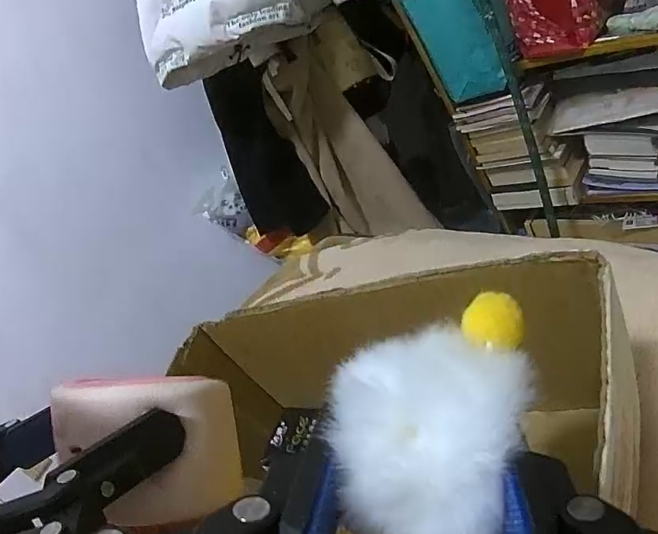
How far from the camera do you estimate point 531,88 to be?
2.827 ft

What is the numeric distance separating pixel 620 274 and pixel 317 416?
22.6 cm

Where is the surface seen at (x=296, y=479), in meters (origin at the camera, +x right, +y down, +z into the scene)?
(-0.008, 0.042, 0.090)

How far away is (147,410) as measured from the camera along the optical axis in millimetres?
156

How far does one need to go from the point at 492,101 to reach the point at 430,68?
0.155 metres

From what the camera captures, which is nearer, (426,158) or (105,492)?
(105,492)

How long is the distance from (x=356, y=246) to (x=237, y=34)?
0.470 m

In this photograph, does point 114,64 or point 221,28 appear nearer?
point 221,28

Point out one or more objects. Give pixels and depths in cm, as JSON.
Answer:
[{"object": "yellow pompom", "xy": [493, 320], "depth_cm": 12.3}, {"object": "fluffy white toy", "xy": [434, 448], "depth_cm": 9.3}]

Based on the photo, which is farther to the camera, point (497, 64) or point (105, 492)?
point (497, 64)

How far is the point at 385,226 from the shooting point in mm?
1184

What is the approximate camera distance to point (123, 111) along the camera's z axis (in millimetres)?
1153

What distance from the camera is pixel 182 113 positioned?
1228 millimetres

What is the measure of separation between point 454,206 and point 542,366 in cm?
100.6

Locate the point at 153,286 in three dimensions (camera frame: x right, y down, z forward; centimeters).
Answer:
(-47.1, 4.7, 124.0)

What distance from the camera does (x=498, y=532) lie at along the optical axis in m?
0.083

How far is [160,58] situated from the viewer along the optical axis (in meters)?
0.798

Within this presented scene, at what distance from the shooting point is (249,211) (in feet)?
3.887
